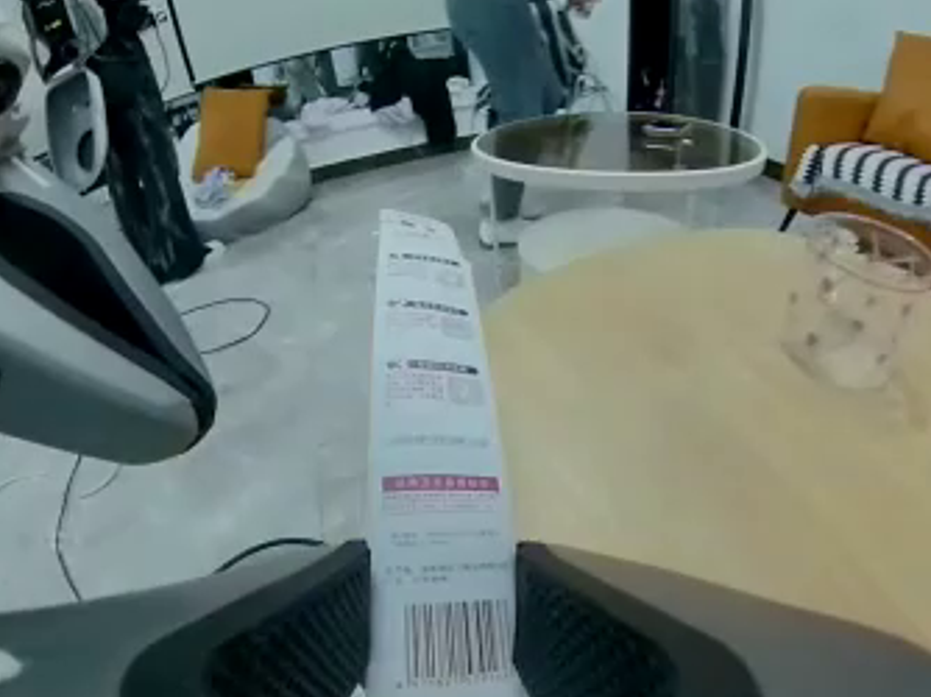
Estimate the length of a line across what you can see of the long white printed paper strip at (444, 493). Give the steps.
True size ≈ 3.8 cm
Edges: (372, 493), (508, 493)
Apparent size = 508 − 372 = 136 px
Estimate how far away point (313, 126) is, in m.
2.387
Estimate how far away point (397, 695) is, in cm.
8.6
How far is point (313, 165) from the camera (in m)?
2.513
